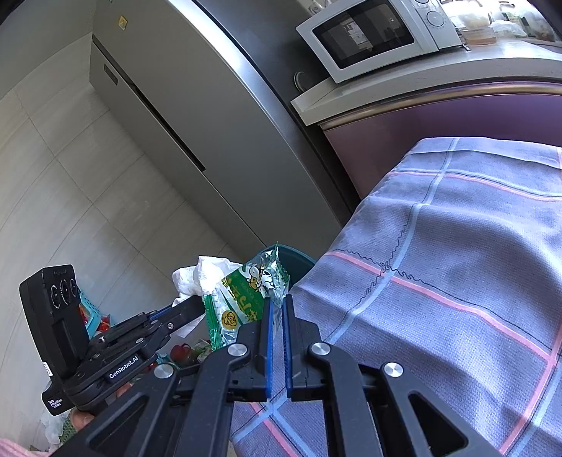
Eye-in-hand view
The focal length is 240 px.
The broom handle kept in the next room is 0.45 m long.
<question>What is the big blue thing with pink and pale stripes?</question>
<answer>A cloth covering a surface</answer>
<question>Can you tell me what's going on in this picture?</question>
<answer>A black gripper holds a shiny green and clear packet beside a surface covered with a striped blue cloth, in a tilted view of a kitchen with a fridge and a microwave.</answer>
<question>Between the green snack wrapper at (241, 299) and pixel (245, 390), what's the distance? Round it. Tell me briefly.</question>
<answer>Somewhere around 8 centimetres.</answer>
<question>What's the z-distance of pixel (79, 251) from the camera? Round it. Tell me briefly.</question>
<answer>85 centimetres.</answer>
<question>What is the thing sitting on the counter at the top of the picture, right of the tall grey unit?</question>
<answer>It is a white microwave oven.</answer>
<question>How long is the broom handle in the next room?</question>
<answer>0.45 m</answer>
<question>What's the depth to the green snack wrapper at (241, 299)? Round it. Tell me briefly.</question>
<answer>14 centimetres, roughly.</answer>
